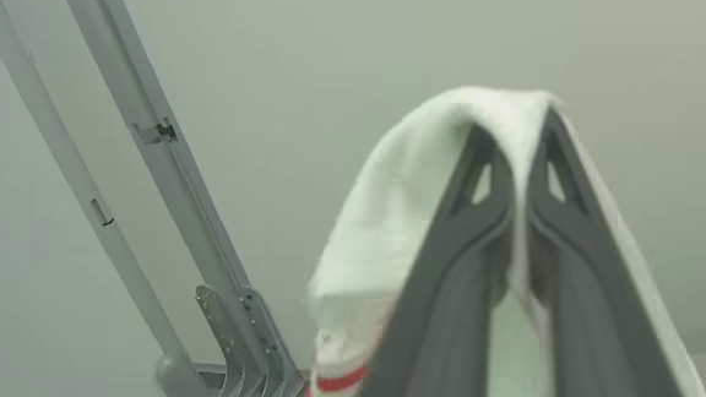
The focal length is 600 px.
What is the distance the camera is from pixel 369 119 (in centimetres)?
53.3

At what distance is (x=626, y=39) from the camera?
0.421m

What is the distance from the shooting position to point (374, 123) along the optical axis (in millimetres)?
534

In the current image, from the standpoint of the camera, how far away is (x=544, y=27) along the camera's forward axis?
0.438 m

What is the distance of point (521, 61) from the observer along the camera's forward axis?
45.8 centimetres

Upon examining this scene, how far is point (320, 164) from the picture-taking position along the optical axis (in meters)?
0.583

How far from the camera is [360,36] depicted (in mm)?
496

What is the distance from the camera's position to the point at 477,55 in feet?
1.536

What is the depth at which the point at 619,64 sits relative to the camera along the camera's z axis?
1.420 feet
